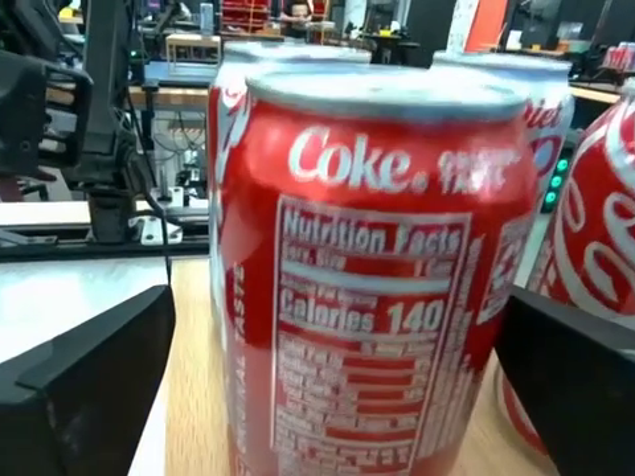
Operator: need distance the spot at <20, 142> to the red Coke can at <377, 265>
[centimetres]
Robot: ~20.6 centimetres
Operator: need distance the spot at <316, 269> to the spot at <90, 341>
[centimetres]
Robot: ~4.1 centimetres
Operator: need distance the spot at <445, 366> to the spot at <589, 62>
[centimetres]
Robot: ~410.1 centimetres
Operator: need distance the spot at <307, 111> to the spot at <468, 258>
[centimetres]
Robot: ~3.7 centimetres
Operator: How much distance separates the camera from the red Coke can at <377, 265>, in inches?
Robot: I'd say 2.8 inches.
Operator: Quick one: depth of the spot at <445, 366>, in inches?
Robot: 3.3 inches, roughly.
